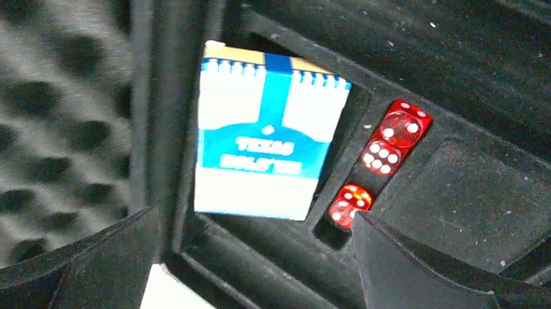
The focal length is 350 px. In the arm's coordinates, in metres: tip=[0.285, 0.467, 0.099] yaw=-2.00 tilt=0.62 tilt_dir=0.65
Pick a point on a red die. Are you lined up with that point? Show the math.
Red die: at (353, 202)
Going straight down, the gripper lands at: (306, 164)
Gap right in the image: about 0.024 m
Gap up in the image: about -0.022 m
Image right, in the arm's axes = (cos(yaw), sin(yaw)) = (cos(-2.00), sin(-2.00)) = (-0.416, -0.909)
Image up, in the arm's axes = (-sin(yaw), cos(yaw)) = (0.909, -0.416)
Move = gap right * image right + gap up * image up = 0.024 * (-0.416, -0.909) + (-0.022) * (0.909, -0.416) = (-0.030, -0.013) m
New position = tip + move = (0.285, 0.467) + (-0.030, -0.013) = (0.255, 0.454) m
Distance to move = sqrt((-0.030)^2 + (-0.013)^2) = 0.033 m
Lined up (within 0.02 m)? 0.033 >= 0.02, so no
